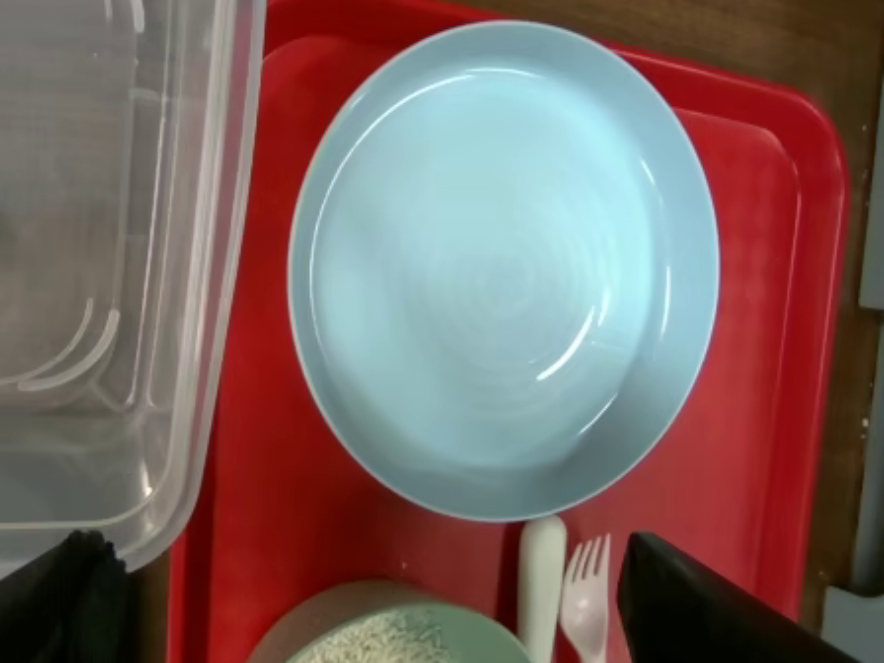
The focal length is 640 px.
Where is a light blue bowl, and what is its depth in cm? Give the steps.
Pixel: (504, 257)
Edges: (503, 22), (503, 519)
Span in pixels = 519 - 22 = 497 px
Physical span: about 18.4 cm
Distance from the camera = focal length * physical span / span in pixels = 640 * 18.4 / 497 = 23.7 cm
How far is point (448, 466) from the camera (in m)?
0.252
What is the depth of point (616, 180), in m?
0.267
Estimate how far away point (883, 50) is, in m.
0.321
